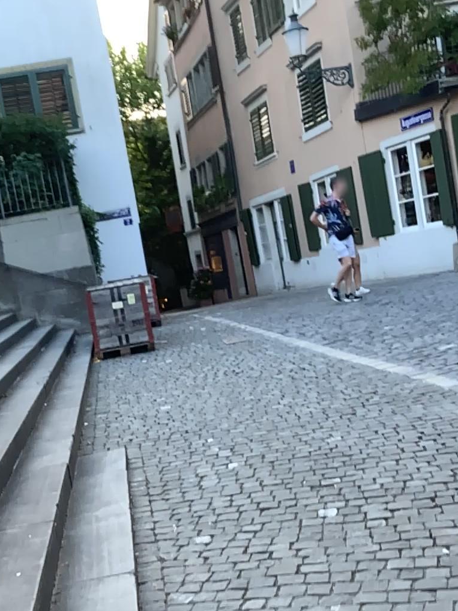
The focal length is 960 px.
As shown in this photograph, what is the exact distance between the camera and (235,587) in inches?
139

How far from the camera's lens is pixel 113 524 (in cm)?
437

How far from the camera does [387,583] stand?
3393 mm

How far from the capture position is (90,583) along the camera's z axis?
3.58 m

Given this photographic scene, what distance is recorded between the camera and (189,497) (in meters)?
4.78

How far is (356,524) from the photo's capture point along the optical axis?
4.08 meters
